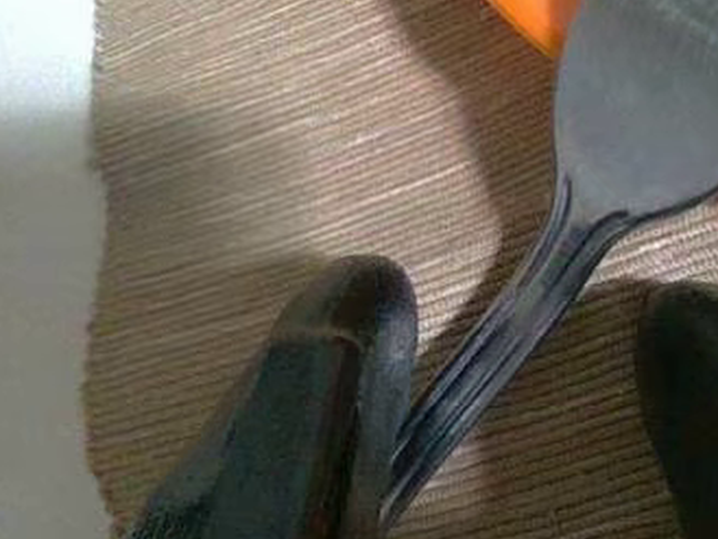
> I'd like to know the distance between the spot at pixel (206, 500) and the spot at pixel (649, 164). Give it in millimetres. Leave out the unit.
60
> How far back from the lens is the spot at pixel (348, 68)? Give it in millimetres. Leave out the unit.
133
> The spot at pixel (105, 127): how much farther than the spot at pixel (206, 500)? Give it in millimetres. Leave out the unit.
92
> Roughly how far is the spot at pixel (276, 66) from the spot at pixel (468, 160) in the actual scene? Give it in millimetres. Leave out the unit.
37
